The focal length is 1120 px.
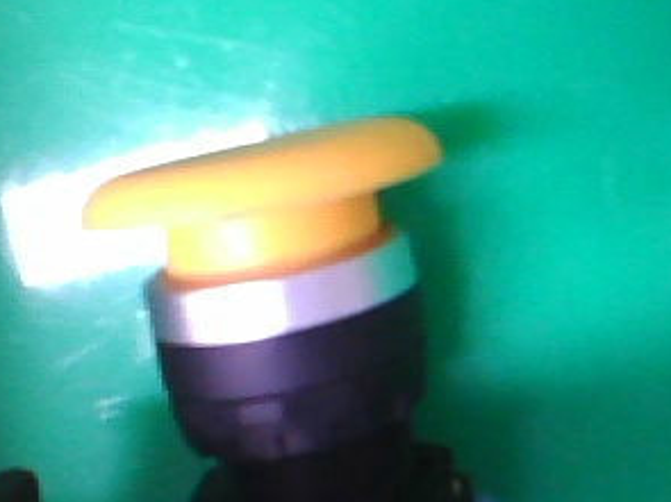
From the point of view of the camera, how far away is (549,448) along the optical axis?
5.64 inches

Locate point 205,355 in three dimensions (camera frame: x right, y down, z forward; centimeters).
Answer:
(-1.3, 1.1, 11.5)

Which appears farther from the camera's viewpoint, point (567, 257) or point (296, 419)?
point (567, 257)

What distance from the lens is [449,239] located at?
5.59 inches

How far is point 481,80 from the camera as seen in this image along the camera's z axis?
14.0cm

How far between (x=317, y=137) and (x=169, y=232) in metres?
0.019

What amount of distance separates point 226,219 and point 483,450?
2.08 inches

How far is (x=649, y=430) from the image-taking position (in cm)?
14.2

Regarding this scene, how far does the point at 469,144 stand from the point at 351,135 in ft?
0.106

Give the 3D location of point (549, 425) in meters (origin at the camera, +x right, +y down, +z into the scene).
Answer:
(0.028, 0.023, 0.143)

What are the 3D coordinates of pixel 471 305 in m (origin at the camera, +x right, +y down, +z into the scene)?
(0.017, 0.007, 0.142)

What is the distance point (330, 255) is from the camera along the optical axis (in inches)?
4.47

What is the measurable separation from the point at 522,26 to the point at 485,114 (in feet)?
0.039

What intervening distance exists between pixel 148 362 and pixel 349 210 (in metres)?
0.045

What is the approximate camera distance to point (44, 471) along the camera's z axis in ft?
0.486

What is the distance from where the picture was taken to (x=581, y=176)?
14.0cm

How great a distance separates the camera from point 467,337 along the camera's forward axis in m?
0.143

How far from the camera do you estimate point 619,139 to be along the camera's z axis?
0.457 ft

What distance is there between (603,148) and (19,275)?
0.076m

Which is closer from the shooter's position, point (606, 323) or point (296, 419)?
point (296, 419)

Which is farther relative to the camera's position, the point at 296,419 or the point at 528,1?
the point at 528,1
